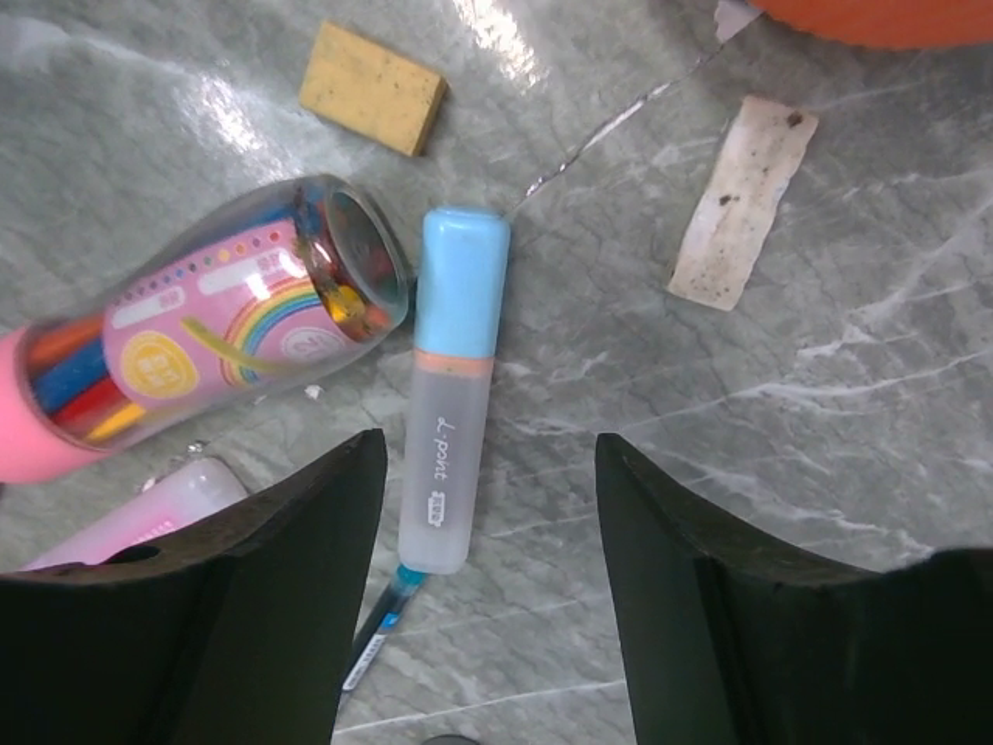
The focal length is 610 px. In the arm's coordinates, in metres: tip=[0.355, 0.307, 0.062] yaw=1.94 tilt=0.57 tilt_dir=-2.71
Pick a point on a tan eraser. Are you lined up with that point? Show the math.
Tan eraser: at (360, 84)
Going straight down, the gripper lands at: (496, 394)
Offset right in the picture ~ -0.034 m
Offset up in the picture ~ 0.085 m
Picture right, in the arm's axes = (cos(yaw), sin(yaw)) = (cos(1.94), sin(1.94)) = (-0.361, 0.933)
Picture up, in the arm's axes = (-sin(yaw), cos(yaw)) = (-0.933, -0.361)
Move = offset right * picture right + offset up * picture up = -0.034 * (-0.361, 0.933) + 0.085 * (-0.933, -0.361) = (-0.067, -0.062) m
Goal = tip + move = (0.355, 0.307) + (-0.067, -0.062) = (0.288, 0.245) m
Distance to move = sqrt((-0.067)**2 + (-0.062)**2) = 0.091 m
Lined up (within 0.02 m)? 0.091 >= 0.02, so no
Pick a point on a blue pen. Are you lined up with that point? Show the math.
Blue pen: at (384, 616)
Going straight down, the gripper lands at: (496, 394)
Offset right in the picture ~ -0.041 m
Offset up in the picture ~ -0.086 m
Picture right, in the arm's axes = (cos(yaw), sin(yaw)) = (cos(1.94), sin(1.94)) = (-0.361, 0.933)
Picture up, in the arm's axes = (-sin(yaw), cos(yaw)) = (-0.933, -0.361)
Move = offset right * picture right + offset up * picture up = -0.041 * (-0.361, 0.933) + (-0.086) * (-0.933, -0.361) = (0.095, -0.007) m
Goal = tip + move = (0.355, 0.307) + (0.095, -0.007) = (0.450, 0.300) m
Distance to move = sqrt(0.095**2 + (-0.007)**2) = 0.095 m
Lined up (within 0.02 m)? 0.095 >= 0.02, so no
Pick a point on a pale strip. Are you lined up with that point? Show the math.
Pale strip: at (770, 132)
Going straight down, the gripper lands at: (496, 394)
Offset right in the picture ~ 0.071 m
Offset up in the picture ~ 0.073 m
Picture right, in the arm's axes = (cos(yaw), sin(yaw)) = (cos(1.94), sin(1.94)) = (-0.361, 0.933)
Picture up, in the arm's axes = (-sin(yaw), cos(yaw)) = (-0.933, -0.361)
Move = offset right * picture right + offset up * picture up = 0.071 * (-0.361, 0.933) + 0.073 * (-0.933, -0.361) = (-0.094, 0.040) m
Goal = tip + move = (0.355, 0.307) + (-0.094, 0.040) = (0.261, 0.347) m
Distance to move = sqrt((-0.094)**2 + 0.040**2) = 0.102 m
Lined up (within 0.02 m)? 0.102 >= 0.02, so no
